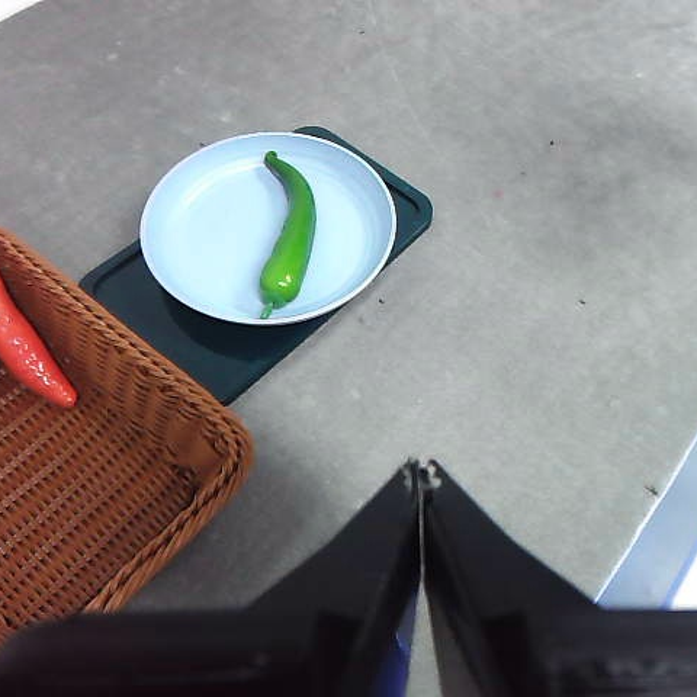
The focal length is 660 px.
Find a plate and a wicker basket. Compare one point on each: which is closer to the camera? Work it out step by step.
Plate: at (215, 211), depth ~ 56.7 cm
Wicker basket: at (73, 501), depth ~ 43.2 cm
Depths: 43.2 < 56.7
Answer: wicker basket
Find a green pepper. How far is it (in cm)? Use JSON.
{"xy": [283, 272], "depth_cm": 50.8}
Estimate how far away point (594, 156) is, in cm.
63.2
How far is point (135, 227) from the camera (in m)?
0.560
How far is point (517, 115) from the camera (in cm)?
65.6
